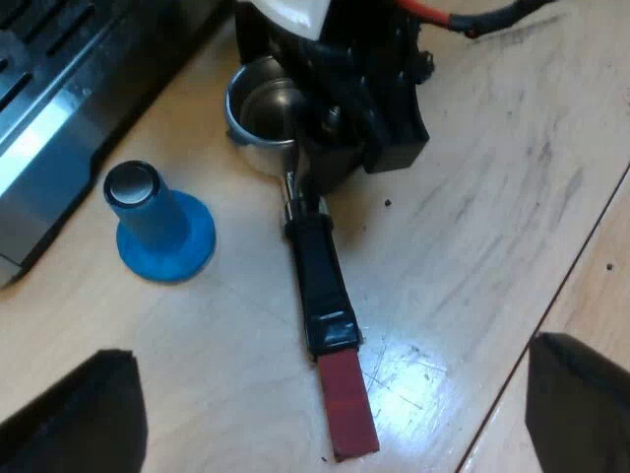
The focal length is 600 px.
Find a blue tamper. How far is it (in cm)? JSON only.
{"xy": [157, 225], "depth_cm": 27.4}
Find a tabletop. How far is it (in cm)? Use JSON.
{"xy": [562, 286], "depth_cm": 31.3}
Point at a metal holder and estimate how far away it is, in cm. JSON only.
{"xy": [264, 107], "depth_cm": 32.9}
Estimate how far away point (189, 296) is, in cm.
31.3
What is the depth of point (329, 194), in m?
0.33
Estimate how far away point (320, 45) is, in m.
0.23
